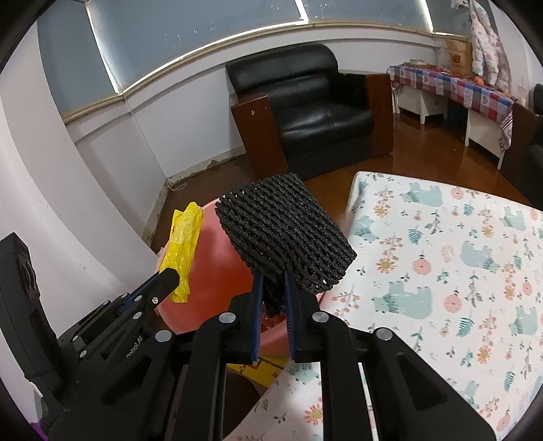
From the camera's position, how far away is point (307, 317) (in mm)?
79

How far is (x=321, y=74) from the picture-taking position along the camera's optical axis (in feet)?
3.947

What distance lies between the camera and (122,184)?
3.584 ft

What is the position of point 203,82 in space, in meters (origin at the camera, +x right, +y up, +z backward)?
(-0.533, 1.093, -1.287)

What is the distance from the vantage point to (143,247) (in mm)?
844

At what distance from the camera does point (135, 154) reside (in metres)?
1.297

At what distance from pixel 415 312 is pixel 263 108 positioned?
0.964 metres

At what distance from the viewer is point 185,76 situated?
118.7 cm

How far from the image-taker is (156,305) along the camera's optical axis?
0.438 ft

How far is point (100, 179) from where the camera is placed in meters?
0.885

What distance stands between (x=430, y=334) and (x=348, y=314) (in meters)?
0.090

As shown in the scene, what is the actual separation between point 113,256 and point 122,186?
68.5cm

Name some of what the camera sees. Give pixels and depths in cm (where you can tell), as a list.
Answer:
- floral cloth [457, 265]
- yellow plastic wrapper [183, 244]: 18.3 cm
- black foam net sleeve [283, 235]

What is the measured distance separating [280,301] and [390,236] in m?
0.178

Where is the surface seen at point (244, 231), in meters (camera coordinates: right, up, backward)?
(-0.019, -0.005, -0.139)

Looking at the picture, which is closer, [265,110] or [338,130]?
[265,110]

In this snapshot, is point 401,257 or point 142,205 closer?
point 401,257
